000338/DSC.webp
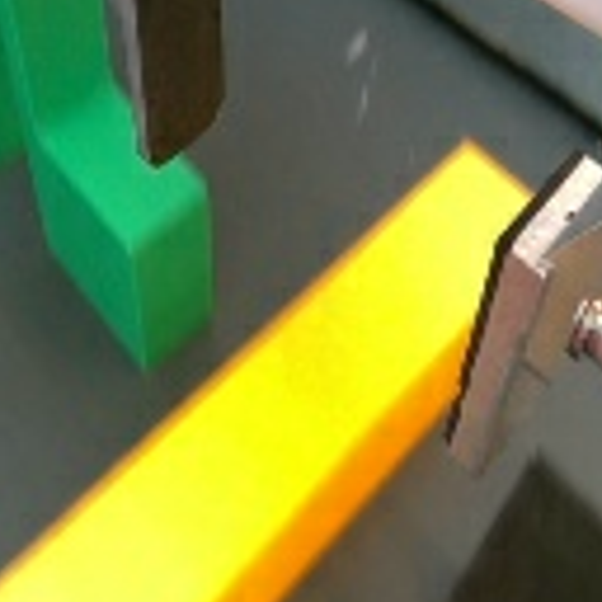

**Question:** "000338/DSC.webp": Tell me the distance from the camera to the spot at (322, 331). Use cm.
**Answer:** 21.3 cm

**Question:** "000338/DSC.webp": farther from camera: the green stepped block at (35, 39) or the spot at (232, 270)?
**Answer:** The spot at (232, 270)

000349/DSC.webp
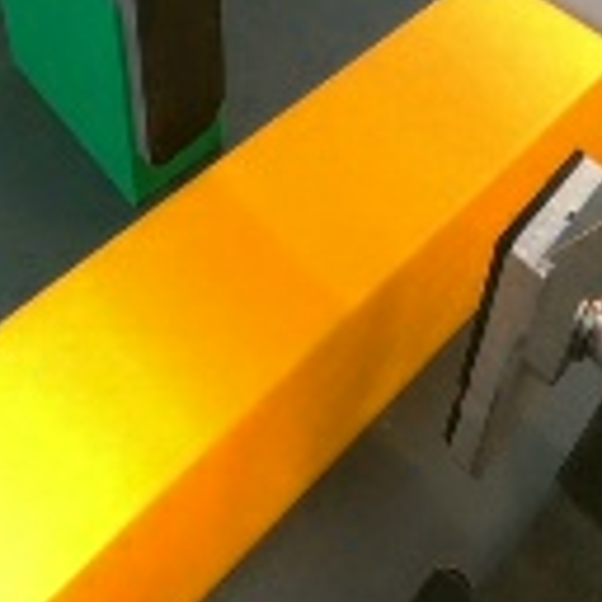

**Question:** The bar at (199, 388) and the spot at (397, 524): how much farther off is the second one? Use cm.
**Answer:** 3.2 cm

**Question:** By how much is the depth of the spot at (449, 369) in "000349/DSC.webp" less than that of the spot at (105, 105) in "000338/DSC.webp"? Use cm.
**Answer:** 7.5 cm

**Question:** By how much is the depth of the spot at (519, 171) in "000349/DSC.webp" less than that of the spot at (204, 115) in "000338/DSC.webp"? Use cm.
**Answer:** 3.1 cm

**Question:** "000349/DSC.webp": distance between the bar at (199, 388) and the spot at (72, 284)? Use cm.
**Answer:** 2.7 cm

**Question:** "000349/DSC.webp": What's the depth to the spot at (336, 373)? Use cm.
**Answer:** 13.2 cm

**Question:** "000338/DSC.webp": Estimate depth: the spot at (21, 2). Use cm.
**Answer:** 21.0 cm

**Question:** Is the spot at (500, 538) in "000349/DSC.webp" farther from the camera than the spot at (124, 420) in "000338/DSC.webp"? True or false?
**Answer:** False

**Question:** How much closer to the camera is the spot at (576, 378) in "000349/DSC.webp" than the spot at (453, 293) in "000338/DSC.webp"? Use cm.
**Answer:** 5.5 cm

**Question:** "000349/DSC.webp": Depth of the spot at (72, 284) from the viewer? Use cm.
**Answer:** 12.4 cm

